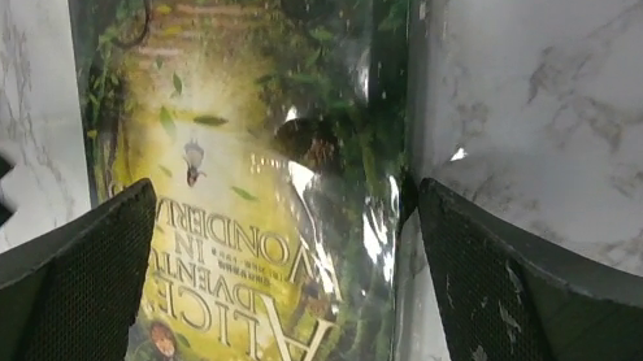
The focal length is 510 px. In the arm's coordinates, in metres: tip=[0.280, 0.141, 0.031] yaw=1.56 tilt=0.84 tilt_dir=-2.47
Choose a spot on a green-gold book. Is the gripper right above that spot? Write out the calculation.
Green-gold book: pixel (256, 66)
Spot straight below the gripper: (303, 181)
Offset right in the picture ~ -0.016 m
Offset up in the picture ~ 0.034 m
Picture right, in the arm's axes = (cos(yaw), sin(yaw)) = (cos(1.56), sin(1.56)) = (0.011, 1.000)
Picture up, in the arm's axes = (-sin(yaw), cos(yaw)) = (-1.000, 0.011)
Move = offset right * picture right + offset up * picture up = -0.016 * (0.011, 1.000) + 0.034 * (-1.000, 0.011) = (-0.034, -0.016) m
New position = tip + move = (0.280, 0.141) + (-0.034, -0.016) = (0.246, 0.125) m
Distance to move = sqrt((-0.034)**2 + (-0.016)**2) = 0.038 m
Lined up (within 0.02 m)? 0.038 >= 0.02, so no
